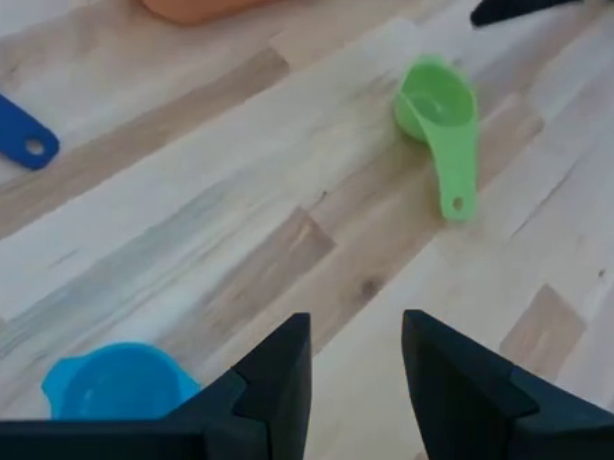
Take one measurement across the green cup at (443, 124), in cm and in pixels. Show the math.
Real size: about 11.9 cm
Edge pixels: (414, 64), (476, 190)
Apparent size = sqrt((476 - 414)^2 + (190 - 64)^2) = 140 px
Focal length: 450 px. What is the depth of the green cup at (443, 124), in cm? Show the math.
Distance = focal length * real size / apparent size = 450 * 11.9 / 140 = 38.2 cm
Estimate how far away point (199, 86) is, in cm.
33.9
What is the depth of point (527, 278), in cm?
36.3
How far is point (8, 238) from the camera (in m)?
0.26
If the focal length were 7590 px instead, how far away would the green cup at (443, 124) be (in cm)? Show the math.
Distance = focal length * real size / apparent size = 7590 * 11.9 / 140 = 645.1 cm
